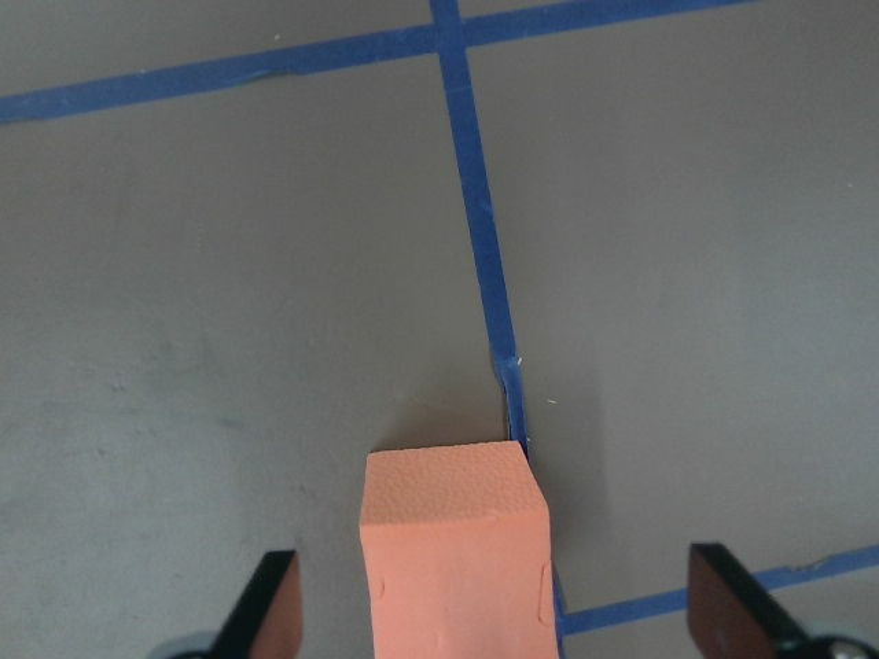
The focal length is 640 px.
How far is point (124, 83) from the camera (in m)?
0.22
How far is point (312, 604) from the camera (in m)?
0.26
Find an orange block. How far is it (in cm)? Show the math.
Location: (453, 515)
Opposite edges: (366, 559), (549, 548)
Size in the image = √((549 − 366)² + (559 − 548)²) = 183 px
Actual size ≈ 5.6 cm
Depth = focal length × actual size ÷ size in the image = 640 × 5.6 ÷ 183 = 19.6 cm
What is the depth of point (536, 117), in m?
0.23
